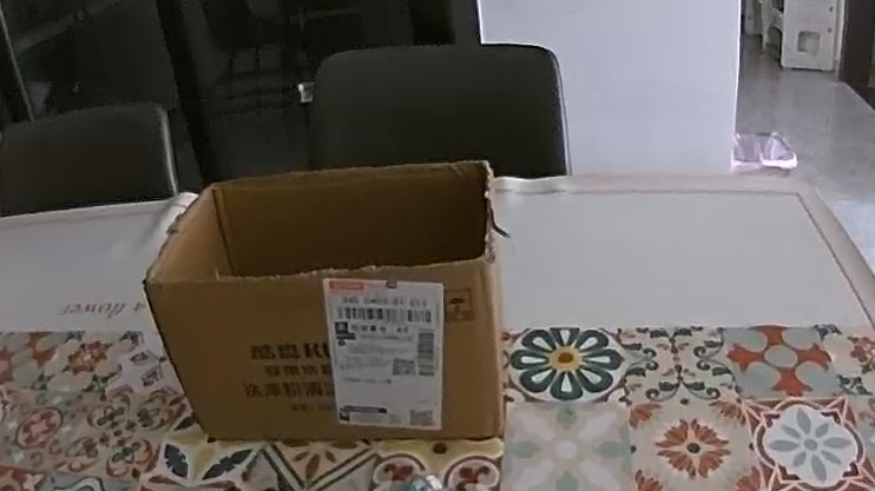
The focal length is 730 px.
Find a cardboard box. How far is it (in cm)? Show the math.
Position in the image: (264, 253)
Endpoints: (316, 173), (330, 438)
Size in pixels = √((330 − 316)² + (438 − 173)²) = 265 px
Actual size ≈ 21.0 cm
Distance from the camera = focal length × actual size ÷ size in pixels = 730 × 21.0 ÷ 265 = 57.8 cm
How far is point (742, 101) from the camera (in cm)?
298.4
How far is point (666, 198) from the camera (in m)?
0.789
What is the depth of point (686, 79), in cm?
154.1
